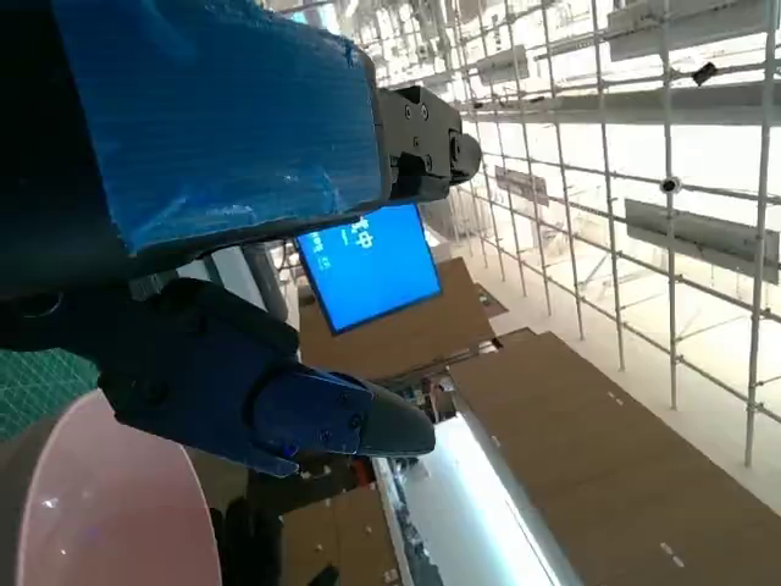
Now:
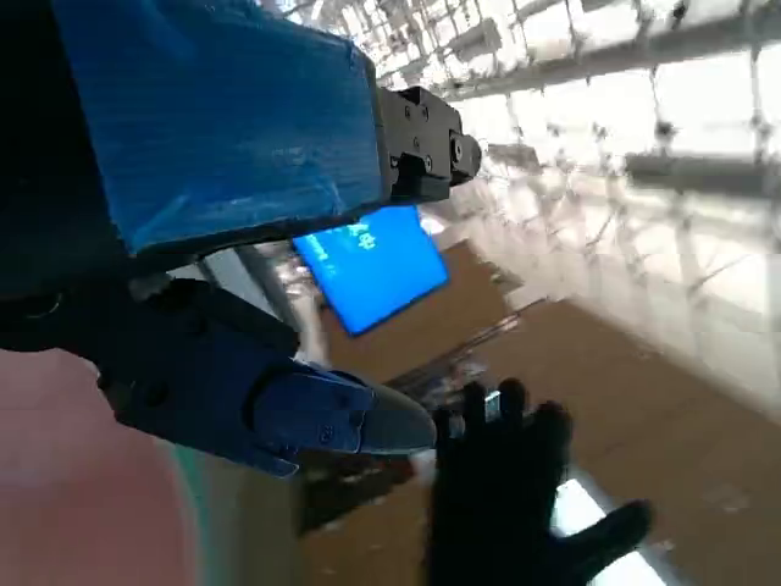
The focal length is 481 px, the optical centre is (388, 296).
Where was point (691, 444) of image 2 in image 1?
[647, 496]
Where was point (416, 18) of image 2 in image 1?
[448, 34]
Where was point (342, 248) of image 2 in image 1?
[339, 243]
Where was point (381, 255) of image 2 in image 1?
[377, 256]
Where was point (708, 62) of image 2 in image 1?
[723, 127]
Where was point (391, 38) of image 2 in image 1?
[420, 48]
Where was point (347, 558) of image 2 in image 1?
[289, 555]
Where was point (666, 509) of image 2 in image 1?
[614, 556]
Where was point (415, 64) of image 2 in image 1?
[440, 77]
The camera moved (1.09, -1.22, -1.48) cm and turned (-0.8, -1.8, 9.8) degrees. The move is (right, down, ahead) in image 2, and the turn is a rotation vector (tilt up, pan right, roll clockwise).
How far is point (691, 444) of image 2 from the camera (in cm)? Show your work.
In image 1: (647, 496)
Lens distortion: small
With the camera's turn undone = (647, 496) rotated by (0.8, 1.8, -9.8) degrees = (696, 443)
Shift in x = 696 - 691 = 5 px, too small to triangulate
Depth by eye ≈ 209.5 cm
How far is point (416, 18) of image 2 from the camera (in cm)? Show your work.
In image 1: (448, 34)
Lens distortion: small
With the camera's turn undone = (448, 34) rotated by (0.8, 1.8, -9.8) degrees = (417, 17)
Shift in x = 417 - 416 = 1 px, too small to triangulate
Depth by eye ≈ 444.6 cm
